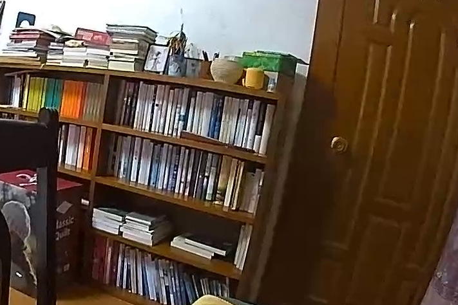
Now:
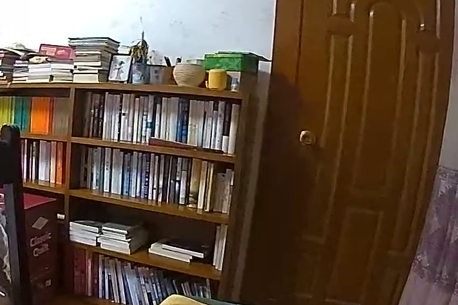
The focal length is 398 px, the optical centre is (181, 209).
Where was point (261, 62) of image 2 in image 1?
[299, 64]
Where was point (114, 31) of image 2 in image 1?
[152, 20]
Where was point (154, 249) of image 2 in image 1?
[176, 243]
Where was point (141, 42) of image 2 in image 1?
[180, 34]
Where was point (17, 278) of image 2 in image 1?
[43, 263]
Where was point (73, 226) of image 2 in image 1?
[97, 213]
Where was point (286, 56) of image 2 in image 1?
[324, 61]
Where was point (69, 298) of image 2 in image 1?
[86, 285]
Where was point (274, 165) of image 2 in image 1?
[303, 169]
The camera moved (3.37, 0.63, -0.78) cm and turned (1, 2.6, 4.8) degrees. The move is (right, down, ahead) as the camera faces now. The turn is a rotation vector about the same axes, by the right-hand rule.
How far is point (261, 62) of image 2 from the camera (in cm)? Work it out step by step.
Same point in image 1: (299, 64)
Lens distortion: too large to triangulate
Depth: about 164.6 cm
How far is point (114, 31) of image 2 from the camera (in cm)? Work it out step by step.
Same point in image 1: (152, 20)
Lens distortion: too large to triangulate
Depth: about 184.4 cm
